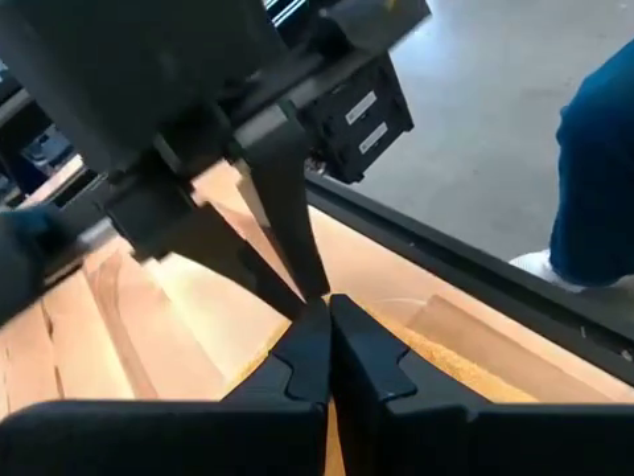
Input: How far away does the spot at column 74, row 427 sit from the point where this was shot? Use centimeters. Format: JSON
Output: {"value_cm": 3}
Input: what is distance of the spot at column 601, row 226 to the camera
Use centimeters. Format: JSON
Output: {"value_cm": 72}
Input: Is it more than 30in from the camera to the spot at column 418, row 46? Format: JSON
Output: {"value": true}
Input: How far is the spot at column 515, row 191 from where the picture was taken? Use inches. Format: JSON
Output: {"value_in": 47}
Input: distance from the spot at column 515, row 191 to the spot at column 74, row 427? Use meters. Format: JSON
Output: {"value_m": 1.30}
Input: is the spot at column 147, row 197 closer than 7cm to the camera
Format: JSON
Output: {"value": false}
